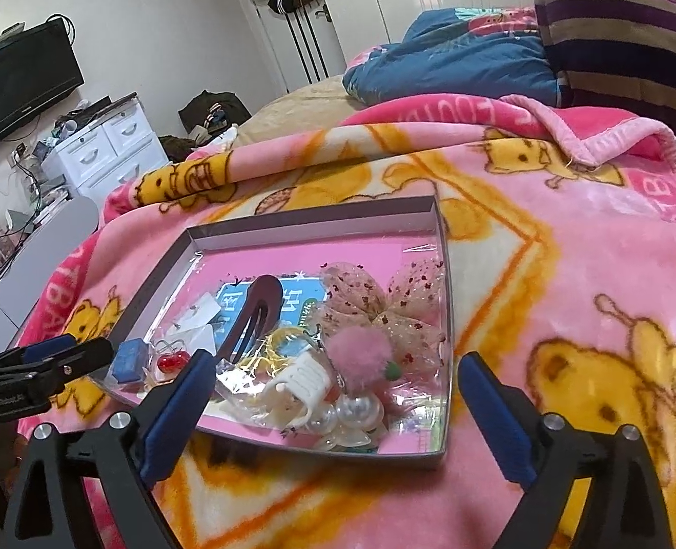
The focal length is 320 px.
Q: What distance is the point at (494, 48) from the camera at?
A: Approx. 40.0 centimetres
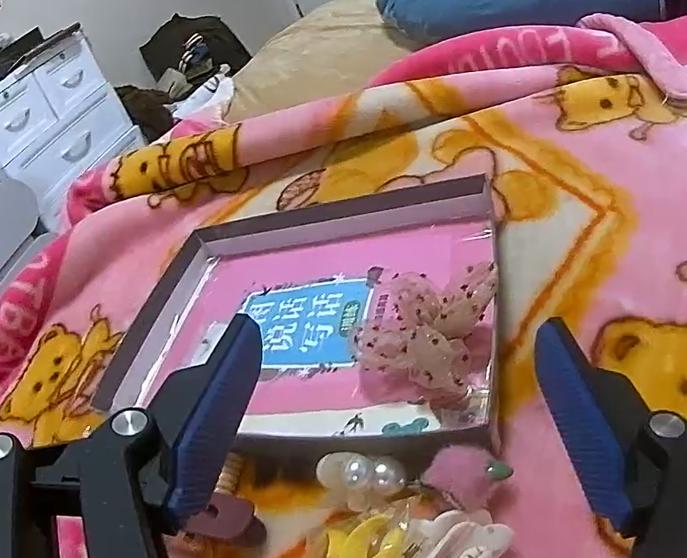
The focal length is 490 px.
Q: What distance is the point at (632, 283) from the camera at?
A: Approx. 28.7 centimetres
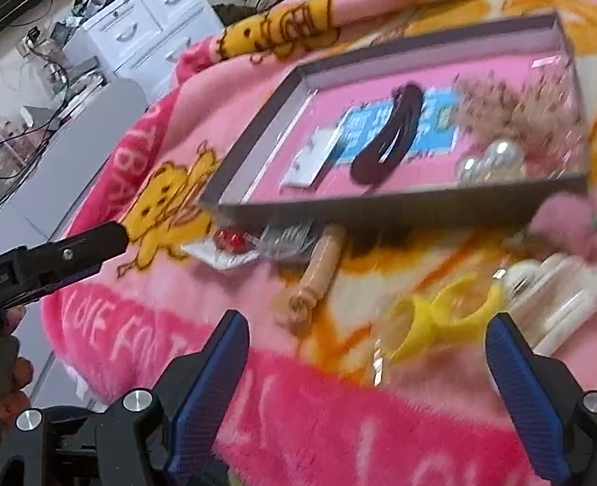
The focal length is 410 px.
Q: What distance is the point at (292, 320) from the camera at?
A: Approx. 26.7 centimetres
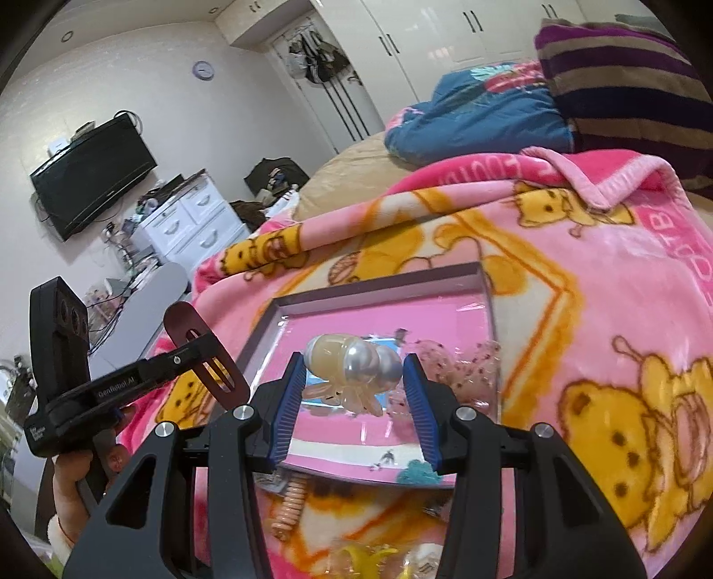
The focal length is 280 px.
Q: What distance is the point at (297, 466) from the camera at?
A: Approx. 19.6 centimetres
